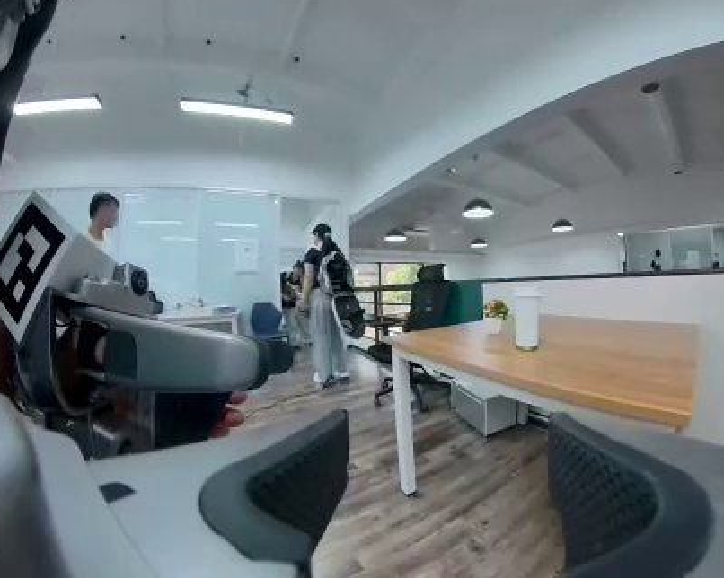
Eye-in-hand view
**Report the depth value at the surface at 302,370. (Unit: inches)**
132.5 in

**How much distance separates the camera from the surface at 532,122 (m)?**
1.518 m

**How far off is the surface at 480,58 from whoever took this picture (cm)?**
180.1 cm

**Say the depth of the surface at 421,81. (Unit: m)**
2.631 m

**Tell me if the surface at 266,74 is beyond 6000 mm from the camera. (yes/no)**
no

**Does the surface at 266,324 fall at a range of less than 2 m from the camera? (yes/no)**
no

